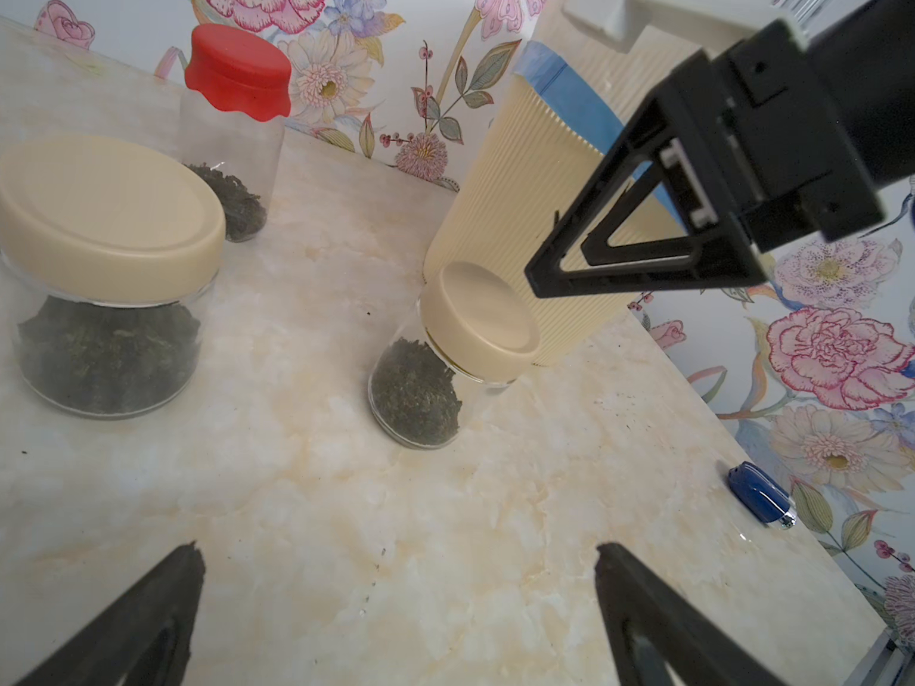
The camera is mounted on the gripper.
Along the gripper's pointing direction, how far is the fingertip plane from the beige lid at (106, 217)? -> About 9.7 cm.
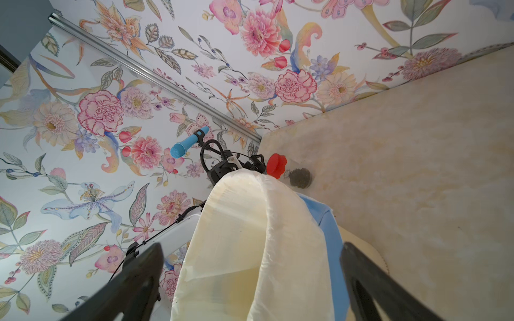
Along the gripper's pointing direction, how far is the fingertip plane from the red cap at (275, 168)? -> About 38.9 cm.
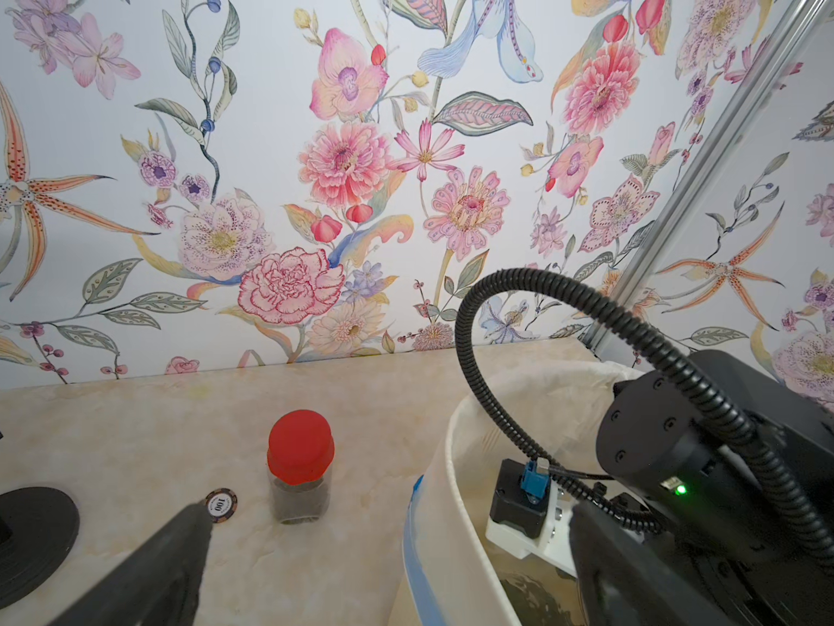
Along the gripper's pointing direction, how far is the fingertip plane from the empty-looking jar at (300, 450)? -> About 21.8 cm.
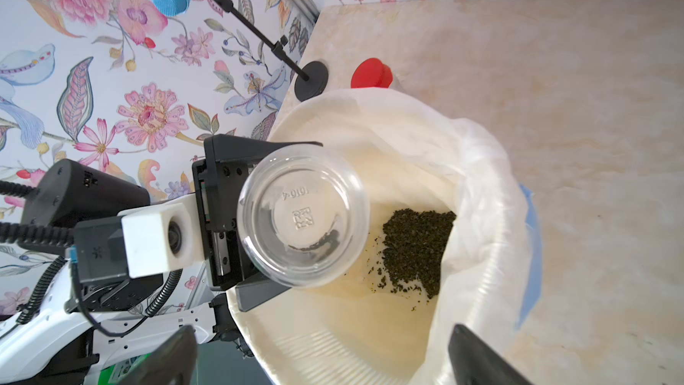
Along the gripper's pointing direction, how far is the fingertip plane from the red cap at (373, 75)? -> About 41.5 cm.
